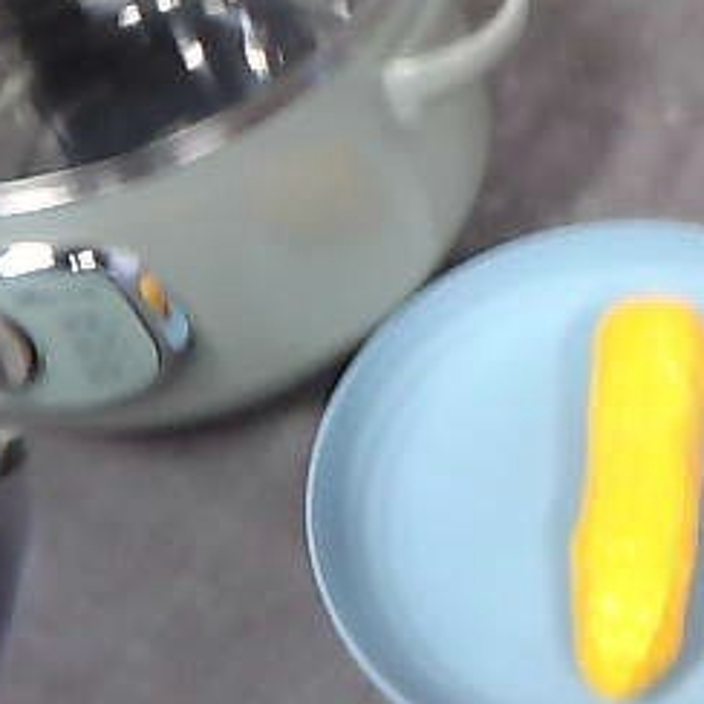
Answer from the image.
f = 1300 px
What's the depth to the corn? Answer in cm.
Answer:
41.2 cm.
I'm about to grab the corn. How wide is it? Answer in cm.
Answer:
3.5 cm.
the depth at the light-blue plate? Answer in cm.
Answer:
43.8 cm.
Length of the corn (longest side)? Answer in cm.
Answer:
12.6 cm.
